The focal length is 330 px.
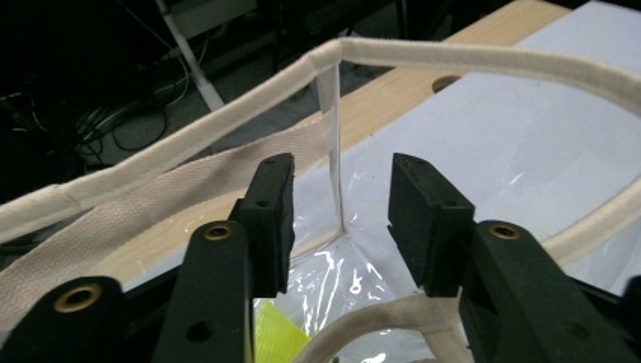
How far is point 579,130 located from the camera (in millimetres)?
337

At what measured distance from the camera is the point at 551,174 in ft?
1.026

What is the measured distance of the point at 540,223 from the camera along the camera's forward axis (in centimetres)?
28.6

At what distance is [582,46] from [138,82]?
1532 mm

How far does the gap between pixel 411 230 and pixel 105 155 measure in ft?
5.327

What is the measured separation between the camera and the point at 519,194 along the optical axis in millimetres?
306

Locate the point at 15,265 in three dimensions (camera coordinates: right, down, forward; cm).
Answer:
(-12.7, 3.5, 13.6)

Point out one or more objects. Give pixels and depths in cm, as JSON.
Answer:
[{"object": "cream strap", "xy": [454, 58], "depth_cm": 13.0}]

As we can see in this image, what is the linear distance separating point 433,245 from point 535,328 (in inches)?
1.26

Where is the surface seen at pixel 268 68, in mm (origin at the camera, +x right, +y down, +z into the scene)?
(-255, -550, 1594)

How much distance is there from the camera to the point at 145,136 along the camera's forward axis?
143.8 centimetres

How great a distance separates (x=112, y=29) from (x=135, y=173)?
1483 mm

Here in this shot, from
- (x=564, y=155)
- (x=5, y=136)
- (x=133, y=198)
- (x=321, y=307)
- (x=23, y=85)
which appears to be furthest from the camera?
(x=23, y=85)

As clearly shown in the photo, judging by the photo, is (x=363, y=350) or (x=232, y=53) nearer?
(x=363, y=350)

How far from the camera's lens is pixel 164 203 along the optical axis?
0.563ft

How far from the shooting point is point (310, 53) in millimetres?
131

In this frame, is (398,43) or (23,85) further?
(23,85)

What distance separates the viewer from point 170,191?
16.8cm
